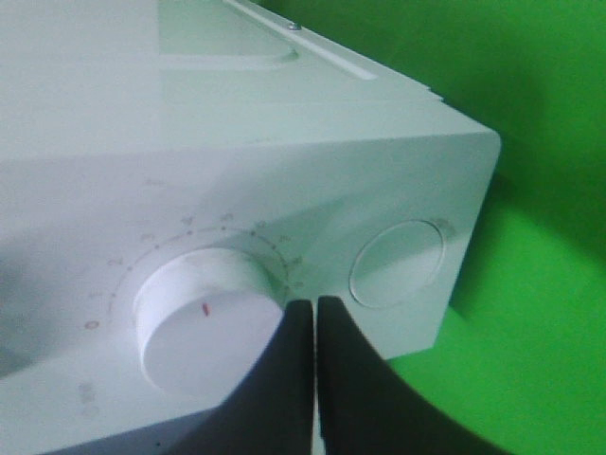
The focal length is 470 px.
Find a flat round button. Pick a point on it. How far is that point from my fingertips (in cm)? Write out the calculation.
Where the fingertips would meet: at (304, 334), depth ≈ 12.0 cm
Flat round button: at (398, 264), depth ≈ 14.6 cm
Ahead = object depth − fingertip depth = 14.6 − 12.0 = 2.6 cm
Right of the fingertips ≈ 2.9 cm
Down from the fingertips ≈ -1.5 cm
Straight-line distance = √(ahead² + right² + down²) = √(2.6² + 2.9² + (-1.5)²) = 4.2 cm
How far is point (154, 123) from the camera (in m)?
0.113
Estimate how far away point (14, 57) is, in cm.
13.5
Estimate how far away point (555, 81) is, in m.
0.141
